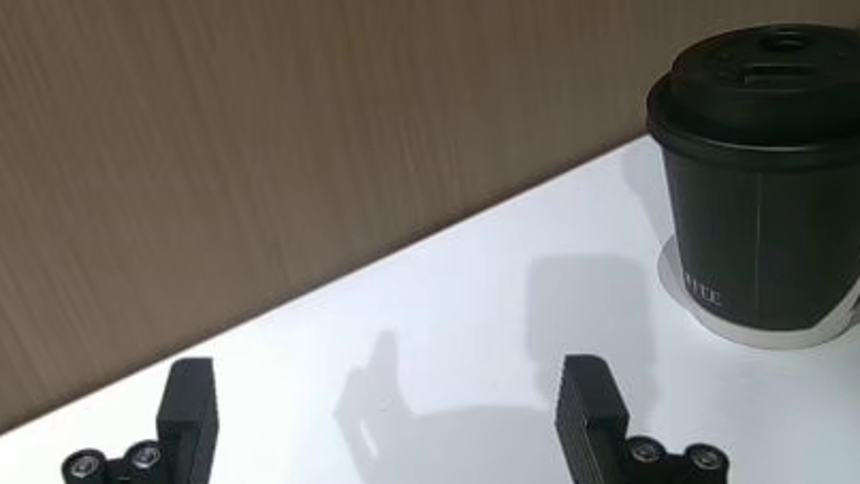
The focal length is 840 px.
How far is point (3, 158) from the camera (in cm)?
33.7
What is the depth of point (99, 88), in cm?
34.4
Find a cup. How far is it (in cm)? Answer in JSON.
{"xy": [779, 122], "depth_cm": 27.2}
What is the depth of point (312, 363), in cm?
37.4
